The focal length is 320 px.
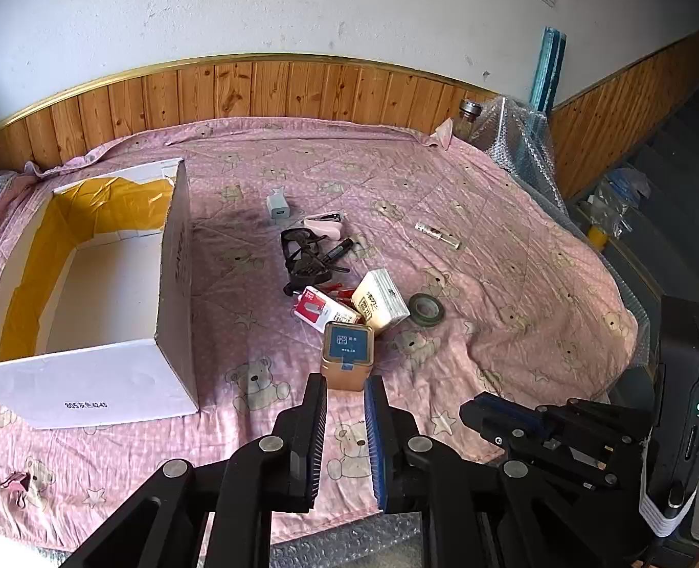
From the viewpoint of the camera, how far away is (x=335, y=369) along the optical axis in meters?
0.275

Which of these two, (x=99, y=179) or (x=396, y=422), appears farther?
(x=99, y=179)

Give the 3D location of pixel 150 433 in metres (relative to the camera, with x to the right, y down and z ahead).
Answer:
(-0.189, 0.139, 0.228)

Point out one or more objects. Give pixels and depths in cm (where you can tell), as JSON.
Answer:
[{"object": "white charger", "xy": [276, 209], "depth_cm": 48.2}, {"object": "glass jar", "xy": [470, 114]}, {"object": "blue lid", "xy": [347, 355], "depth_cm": 27.7}, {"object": "green tape roll", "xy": [426, 310], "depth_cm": 39.7}, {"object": "marker", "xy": [339, 250], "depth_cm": 43.9}, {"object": "red-and-white carton", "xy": [316, 309], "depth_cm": 34.4}]

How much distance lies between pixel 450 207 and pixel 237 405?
539mm

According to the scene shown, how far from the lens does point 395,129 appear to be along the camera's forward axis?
84.6cm

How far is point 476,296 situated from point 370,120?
642mm

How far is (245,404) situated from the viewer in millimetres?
270

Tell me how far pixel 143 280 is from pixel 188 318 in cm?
12.1

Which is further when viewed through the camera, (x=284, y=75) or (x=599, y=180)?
(x=599, y=180)

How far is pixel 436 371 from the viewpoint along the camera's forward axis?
33.0 cm

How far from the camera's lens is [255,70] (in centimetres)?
61.3

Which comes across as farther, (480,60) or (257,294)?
(480,60)

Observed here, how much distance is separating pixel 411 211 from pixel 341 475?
1.515ft

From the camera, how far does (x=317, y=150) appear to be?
0.714 metres

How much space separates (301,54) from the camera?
2.052 feet

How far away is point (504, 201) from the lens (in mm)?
695

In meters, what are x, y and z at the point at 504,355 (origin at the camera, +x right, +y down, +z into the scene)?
(0.199, 0.089, 0.360)
